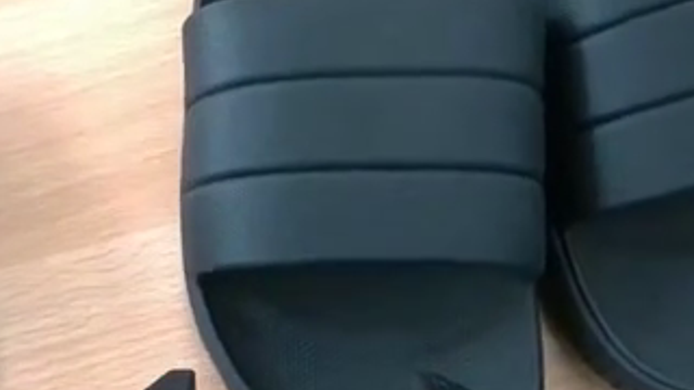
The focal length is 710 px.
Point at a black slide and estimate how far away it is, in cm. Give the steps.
Position in the image: (365, 202)
Edges: (183, 190), (541, 190)
Span in the image = 541 − 183 = 358 px
Physical span ≈ 8.8 cm
Distance from the camera = focal length × physical span ÷ span in the image = 710 × 8.8 ÷ 358 = 17.5 cm
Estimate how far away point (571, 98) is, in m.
0.175
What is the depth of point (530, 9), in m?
0.167
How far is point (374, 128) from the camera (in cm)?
16.6
